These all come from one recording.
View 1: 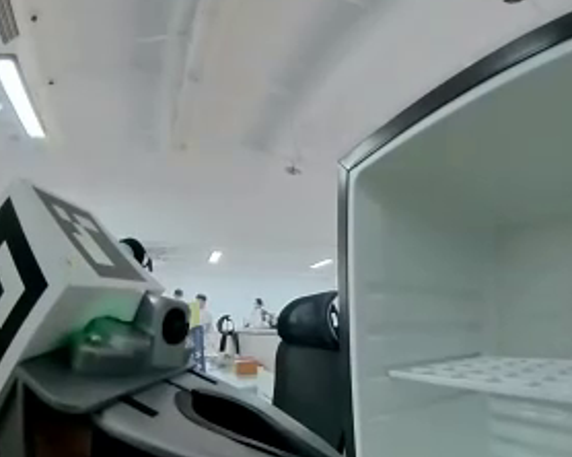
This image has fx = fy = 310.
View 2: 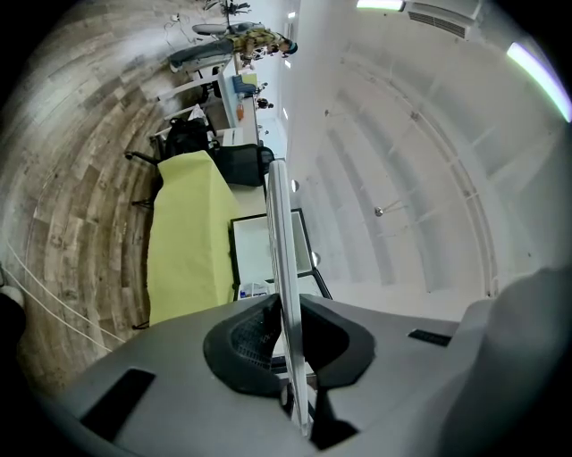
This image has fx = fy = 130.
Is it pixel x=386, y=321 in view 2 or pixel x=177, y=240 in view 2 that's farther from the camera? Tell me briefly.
Probably pixel x=177, y=240 in view 2.

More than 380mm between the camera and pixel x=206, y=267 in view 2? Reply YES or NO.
YES.

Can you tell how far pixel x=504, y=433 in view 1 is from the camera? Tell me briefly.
263mm from the camera.

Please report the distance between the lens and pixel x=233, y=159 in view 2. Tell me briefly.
About 1141mm from the camera.

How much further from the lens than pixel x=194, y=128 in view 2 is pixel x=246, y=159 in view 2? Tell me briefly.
Roughly 502mm.

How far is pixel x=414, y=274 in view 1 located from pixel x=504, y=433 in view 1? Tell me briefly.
249mm or so.

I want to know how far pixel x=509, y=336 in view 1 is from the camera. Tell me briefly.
About 300mm from the camera.

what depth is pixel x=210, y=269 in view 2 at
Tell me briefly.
Estimated at 529mm.

